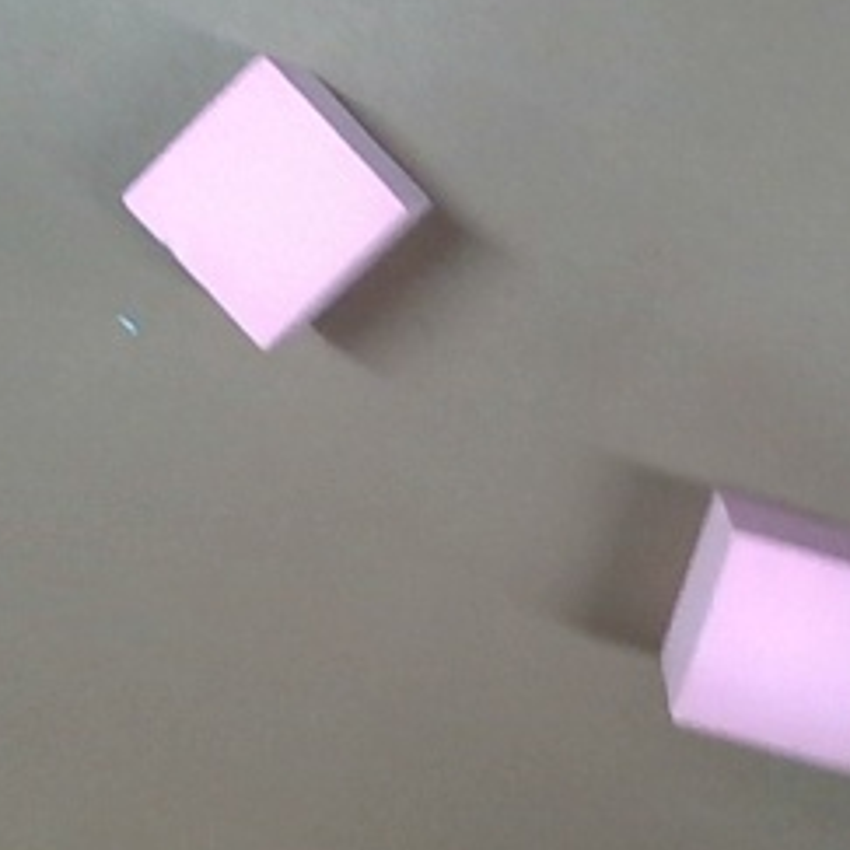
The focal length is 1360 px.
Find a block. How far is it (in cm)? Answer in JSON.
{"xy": [274, 197], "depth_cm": 38.9}
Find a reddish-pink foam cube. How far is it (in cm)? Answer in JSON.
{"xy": [795, 610], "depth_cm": 40.6}
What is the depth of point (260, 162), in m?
0.387
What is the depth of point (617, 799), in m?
0.487
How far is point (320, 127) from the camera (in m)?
0.385
